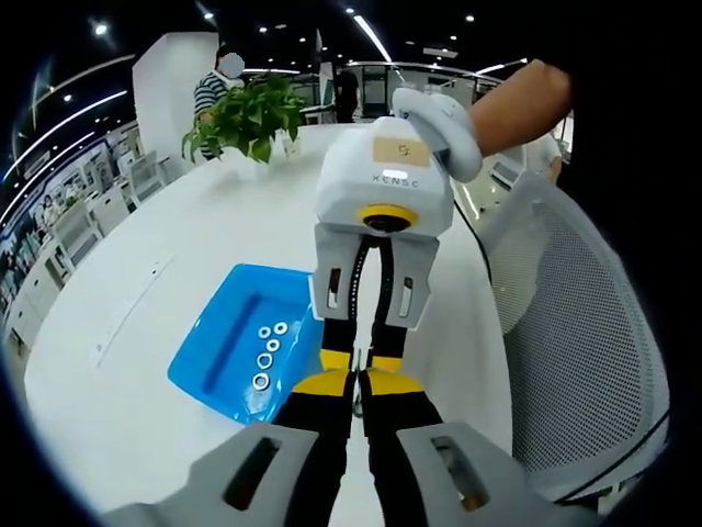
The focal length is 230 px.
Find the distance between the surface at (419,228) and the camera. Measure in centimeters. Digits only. 11.5
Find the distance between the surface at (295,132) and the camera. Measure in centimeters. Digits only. 62.0
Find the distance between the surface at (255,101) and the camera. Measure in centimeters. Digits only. 45.9
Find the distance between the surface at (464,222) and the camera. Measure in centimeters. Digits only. 42.6
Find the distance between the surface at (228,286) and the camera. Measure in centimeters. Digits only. 24.4
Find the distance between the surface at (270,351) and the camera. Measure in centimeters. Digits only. 23.0
